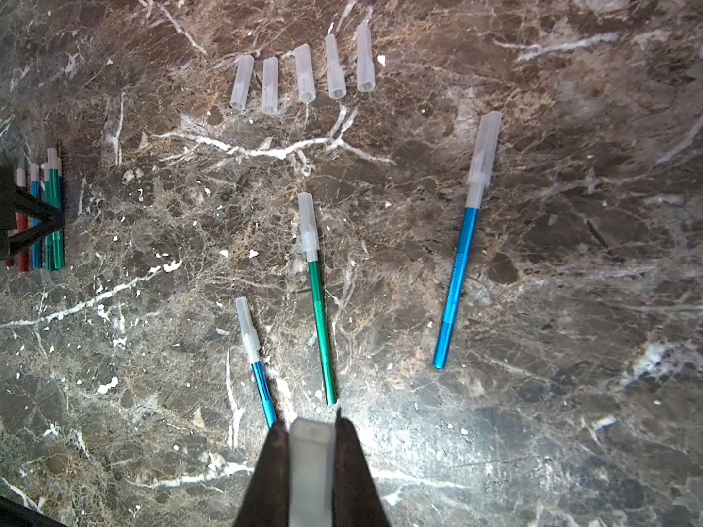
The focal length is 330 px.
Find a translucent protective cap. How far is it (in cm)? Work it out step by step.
Position in the image: (306, 202)
Endpoints: (304, 192), (312, 261)
Size in the image = √((312 - 304)² + (261 - 192)²) = 69 px
True size ≈ 4.8 cm
Depth = focal length × true size / size in the image = 330 × 4.8 / 69 = 23.0 cm
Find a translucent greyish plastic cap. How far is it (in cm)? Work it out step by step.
Position in the image: (244, 65)
Endpoints: (236, 110), (247, 54)
Size in the image = √((247 - 236)² + (110 - 54)²) = 57 px
True size ≈ 4.4 cm
Depth = focal length × true size / size in the image = 330 × 4.4 / 57 = 25.5 cm
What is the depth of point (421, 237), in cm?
21.6
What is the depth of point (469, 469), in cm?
19.8
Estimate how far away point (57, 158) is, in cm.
36.5
